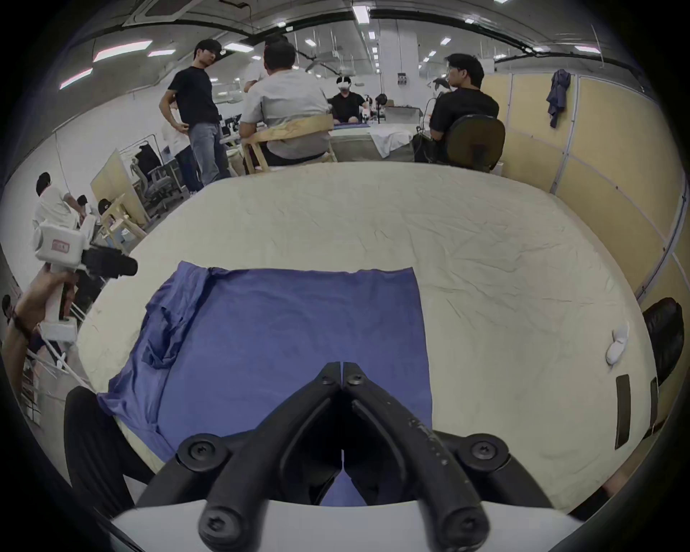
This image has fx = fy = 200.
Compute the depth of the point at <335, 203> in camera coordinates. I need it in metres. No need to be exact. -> 0.55
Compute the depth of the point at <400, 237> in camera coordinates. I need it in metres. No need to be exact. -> 0.42
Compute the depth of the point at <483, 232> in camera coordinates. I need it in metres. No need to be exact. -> 0.41
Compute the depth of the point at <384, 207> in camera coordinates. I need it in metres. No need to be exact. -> 0.51
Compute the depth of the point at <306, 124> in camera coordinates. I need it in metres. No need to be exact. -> 0.86
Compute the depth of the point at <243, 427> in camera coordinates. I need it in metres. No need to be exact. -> 0.19
